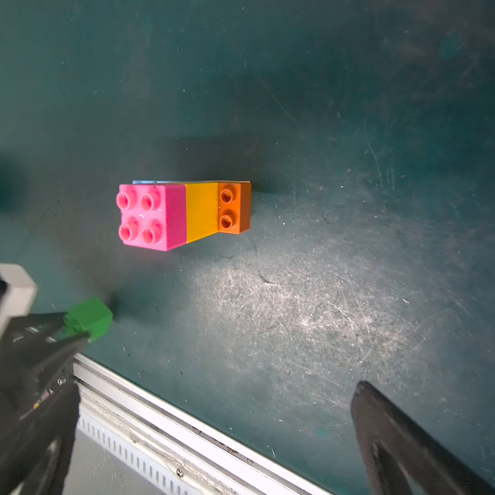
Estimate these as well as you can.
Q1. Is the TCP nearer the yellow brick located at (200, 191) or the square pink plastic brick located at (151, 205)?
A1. square pink plastic brick

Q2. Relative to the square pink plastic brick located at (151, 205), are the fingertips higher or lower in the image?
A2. lower

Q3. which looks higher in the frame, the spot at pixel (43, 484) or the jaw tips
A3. the jaw tips

